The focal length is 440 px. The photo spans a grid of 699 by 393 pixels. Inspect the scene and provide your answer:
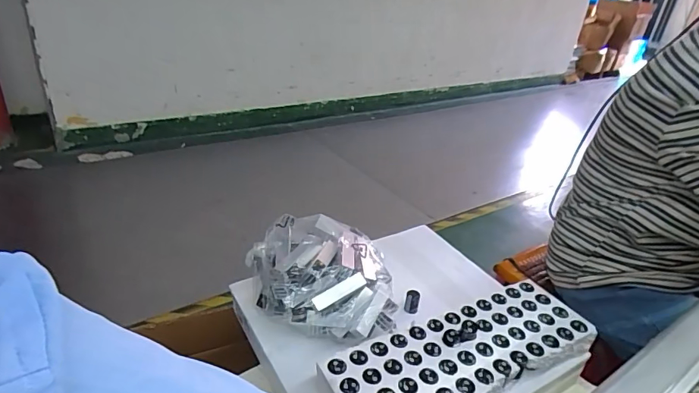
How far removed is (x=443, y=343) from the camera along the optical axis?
601 millimetres

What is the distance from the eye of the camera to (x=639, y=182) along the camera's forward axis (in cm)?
78.5

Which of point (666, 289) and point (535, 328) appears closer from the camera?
point (535, 328)

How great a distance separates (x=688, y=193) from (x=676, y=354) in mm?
396

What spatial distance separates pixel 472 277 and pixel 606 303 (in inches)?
10.85

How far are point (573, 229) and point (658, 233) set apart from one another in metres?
0.150

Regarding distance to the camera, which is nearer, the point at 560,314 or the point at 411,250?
the point at 560,314

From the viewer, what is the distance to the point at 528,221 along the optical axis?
7.774ft

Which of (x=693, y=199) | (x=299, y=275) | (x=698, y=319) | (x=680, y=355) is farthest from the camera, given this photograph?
(x=693, y=199)

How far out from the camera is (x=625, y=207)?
0.810 meters

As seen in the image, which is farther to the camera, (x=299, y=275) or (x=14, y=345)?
(x=299, y=275)

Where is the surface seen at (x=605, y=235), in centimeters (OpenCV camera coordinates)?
(49.2, 7.5, 84.7)

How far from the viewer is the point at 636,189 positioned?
2.598 feet

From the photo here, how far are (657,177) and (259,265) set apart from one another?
682 millimetres

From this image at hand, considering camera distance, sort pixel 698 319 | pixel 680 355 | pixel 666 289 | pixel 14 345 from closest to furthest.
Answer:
pixel 14 345, pixel 680 355, pixel 698 319, pixel 666 289

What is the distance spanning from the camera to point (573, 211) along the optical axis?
89.8cm

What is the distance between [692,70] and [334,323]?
655mm

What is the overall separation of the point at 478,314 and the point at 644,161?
0.406 metres

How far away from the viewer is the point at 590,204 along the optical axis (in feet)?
2.834

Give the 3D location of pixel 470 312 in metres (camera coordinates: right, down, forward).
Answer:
(0.181, 0.174, 0.660)

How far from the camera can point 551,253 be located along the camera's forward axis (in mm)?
942

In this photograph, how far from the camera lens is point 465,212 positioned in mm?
2383

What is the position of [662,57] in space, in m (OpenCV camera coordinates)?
(0.510, -0.227, 0.719)
